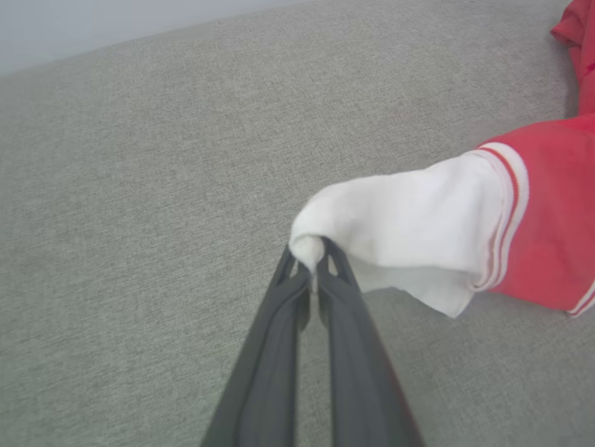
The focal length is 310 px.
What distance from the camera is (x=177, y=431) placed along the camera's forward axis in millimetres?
152

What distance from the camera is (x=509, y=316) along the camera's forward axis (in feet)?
0.529

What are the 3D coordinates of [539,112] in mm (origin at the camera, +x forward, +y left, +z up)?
(216, -191, 88)

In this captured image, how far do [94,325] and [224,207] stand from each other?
9.6 cm

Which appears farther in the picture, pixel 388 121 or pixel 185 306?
pixel 388 121

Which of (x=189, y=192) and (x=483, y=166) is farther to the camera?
(x=189, y=192)

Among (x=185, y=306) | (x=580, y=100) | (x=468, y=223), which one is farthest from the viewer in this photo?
(x=580, y=100)

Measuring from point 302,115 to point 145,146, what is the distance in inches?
4.65

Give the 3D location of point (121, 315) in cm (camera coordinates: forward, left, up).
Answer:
(17.6, 9.7, -5.0)

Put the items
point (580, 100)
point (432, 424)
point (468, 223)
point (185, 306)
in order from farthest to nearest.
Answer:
point (580, 100) > point (185, 306) > point (432, 424) > point (468, 223)

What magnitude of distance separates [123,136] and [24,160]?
0.248ft

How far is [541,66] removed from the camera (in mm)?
241

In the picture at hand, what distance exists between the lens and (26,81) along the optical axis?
0.296 m

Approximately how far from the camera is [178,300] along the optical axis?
6.97 inches

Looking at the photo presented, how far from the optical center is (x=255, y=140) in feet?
0.735

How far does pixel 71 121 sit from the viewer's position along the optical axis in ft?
0.833

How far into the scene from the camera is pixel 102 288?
184 millimetres

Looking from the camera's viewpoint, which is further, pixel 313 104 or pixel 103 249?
pixel 313 104

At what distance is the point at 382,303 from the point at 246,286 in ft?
0.253

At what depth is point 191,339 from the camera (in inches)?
6.62

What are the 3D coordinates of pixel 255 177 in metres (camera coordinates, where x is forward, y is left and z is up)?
(0.209, 0.029, 0.031)

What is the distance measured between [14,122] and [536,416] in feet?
1.393

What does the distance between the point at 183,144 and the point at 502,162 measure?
20.5cm
